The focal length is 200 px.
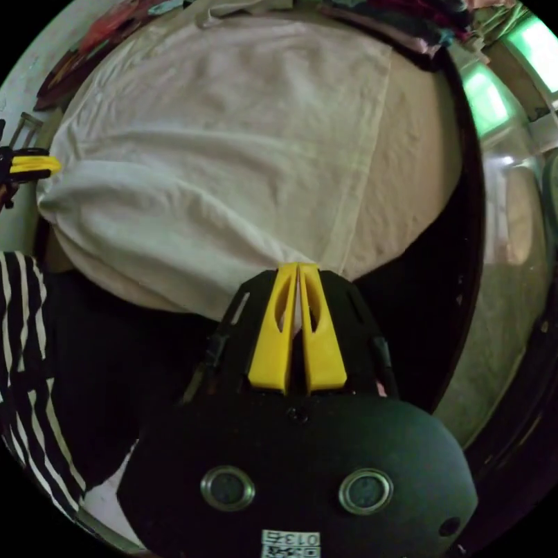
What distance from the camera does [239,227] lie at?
20.3 cm

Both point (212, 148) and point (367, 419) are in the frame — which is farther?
point (212, 148)

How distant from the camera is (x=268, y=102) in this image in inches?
7.45

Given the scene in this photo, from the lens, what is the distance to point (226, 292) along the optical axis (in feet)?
0.679

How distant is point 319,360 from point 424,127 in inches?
14.32

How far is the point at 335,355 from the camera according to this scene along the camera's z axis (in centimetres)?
6.7

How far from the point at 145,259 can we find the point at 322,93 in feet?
1.038

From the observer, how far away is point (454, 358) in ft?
0.576

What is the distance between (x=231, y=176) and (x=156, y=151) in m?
0.122

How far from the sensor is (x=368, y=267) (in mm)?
215

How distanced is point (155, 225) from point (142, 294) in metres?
0.086

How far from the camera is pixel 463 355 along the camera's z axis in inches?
6.71

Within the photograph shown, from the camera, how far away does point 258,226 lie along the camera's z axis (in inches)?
8.03

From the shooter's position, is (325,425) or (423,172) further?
(423,172)

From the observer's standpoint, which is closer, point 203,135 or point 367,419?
point 367,419

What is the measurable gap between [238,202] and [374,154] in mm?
181

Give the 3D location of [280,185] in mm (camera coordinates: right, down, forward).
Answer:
(0, -103, 200)

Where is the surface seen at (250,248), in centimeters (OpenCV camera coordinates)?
(-3.1, -3.2, 20.4)

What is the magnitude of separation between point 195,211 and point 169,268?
0.233 feet

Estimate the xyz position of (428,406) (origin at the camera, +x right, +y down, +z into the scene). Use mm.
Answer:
(198, 178, 184)

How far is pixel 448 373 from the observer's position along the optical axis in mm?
178
